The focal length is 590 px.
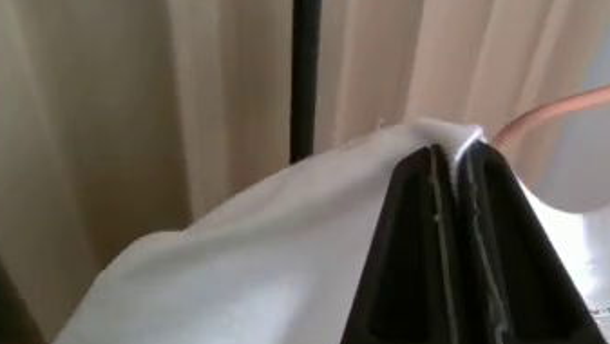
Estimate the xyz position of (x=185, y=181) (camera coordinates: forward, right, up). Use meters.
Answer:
(0.720, -0.136, -0.012)

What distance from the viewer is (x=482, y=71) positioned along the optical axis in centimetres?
95.4

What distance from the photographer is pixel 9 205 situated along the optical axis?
1.998 ft

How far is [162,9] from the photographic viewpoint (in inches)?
22.81

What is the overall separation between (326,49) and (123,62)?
0.237 metres

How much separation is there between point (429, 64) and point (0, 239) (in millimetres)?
570

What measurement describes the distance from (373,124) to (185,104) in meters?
0.298

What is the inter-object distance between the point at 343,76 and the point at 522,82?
1.566 feet

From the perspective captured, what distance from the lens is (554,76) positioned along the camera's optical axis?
1.138 m

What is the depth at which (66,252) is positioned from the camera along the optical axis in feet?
2.288

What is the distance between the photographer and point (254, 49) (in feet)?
2.174

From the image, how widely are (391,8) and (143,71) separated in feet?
1.010

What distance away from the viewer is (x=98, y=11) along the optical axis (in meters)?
0.551

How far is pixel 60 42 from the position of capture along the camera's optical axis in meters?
0.549

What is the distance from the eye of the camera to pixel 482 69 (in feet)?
3.116

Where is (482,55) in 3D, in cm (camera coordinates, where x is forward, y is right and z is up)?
(92.1, 28.7, 19.0)

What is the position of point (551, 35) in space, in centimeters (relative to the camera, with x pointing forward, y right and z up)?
(102.3, 45.0, 25.2)
